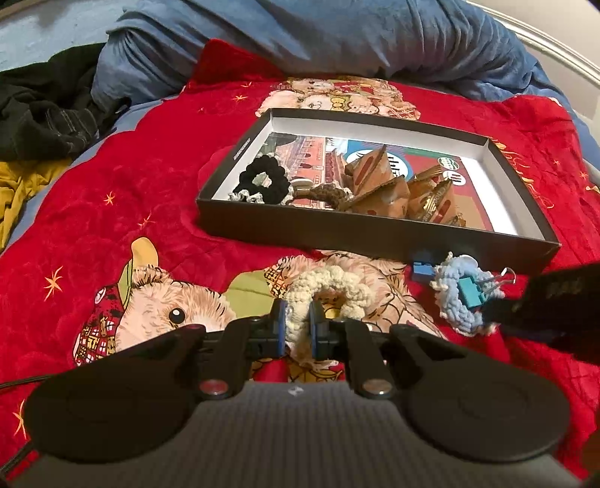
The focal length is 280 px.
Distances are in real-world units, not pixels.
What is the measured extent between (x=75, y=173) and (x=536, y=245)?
1.752 ft

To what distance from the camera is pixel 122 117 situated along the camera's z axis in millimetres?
482

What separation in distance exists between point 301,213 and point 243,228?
0.167ft

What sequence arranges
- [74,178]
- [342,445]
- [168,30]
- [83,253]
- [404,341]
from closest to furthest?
[342,445], [404,341], [83,253], [74,178], [168,30]

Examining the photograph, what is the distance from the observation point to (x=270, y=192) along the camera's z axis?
0.221 metres

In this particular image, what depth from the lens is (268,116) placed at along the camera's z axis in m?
0.359

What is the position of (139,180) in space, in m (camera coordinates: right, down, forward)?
(-0.181, -0.067, 0.280)

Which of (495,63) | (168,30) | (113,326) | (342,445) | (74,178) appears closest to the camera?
(342,445)

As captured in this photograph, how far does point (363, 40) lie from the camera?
491 millimetres

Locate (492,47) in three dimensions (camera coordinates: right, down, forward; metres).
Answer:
(0.511, -0.502, 0.462)

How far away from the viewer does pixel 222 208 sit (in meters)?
0.213

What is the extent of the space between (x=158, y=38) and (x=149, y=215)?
1.613ft

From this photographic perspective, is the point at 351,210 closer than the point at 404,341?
No

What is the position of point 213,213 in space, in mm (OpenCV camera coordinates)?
(-67, -20, 219)

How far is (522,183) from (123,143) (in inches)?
21.04

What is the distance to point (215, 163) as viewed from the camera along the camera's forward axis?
1.024 feet

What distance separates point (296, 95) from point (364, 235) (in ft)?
1.322

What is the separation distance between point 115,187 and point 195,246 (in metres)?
0.166

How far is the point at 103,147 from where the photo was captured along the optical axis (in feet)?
1.115

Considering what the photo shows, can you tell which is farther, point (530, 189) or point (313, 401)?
point (530, 189)

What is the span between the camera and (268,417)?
0.050 meters

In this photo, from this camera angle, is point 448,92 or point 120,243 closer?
point 120,243

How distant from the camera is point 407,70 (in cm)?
60.3
